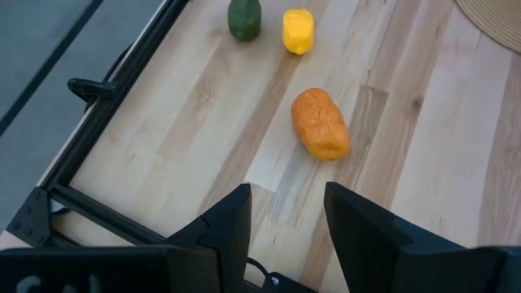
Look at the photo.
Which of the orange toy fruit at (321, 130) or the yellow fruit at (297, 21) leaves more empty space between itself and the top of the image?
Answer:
The orange toy fruit.
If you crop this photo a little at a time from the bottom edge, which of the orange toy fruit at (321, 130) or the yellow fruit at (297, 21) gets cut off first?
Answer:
The orange toy fruit.
